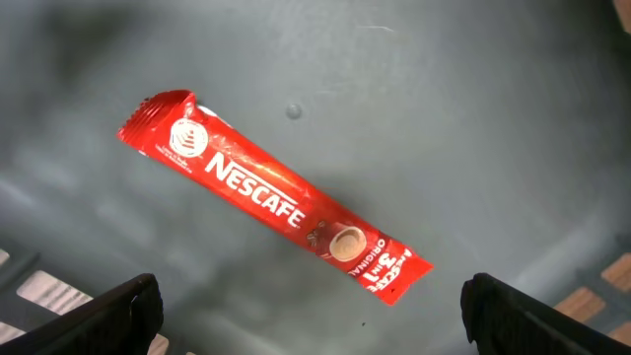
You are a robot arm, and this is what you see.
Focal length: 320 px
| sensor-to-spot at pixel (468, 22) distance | 5.3 in |
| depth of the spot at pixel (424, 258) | 6.9 in |
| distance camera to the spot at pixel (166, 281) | 6.0 in |
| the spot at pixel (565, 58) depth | 5.7 in |
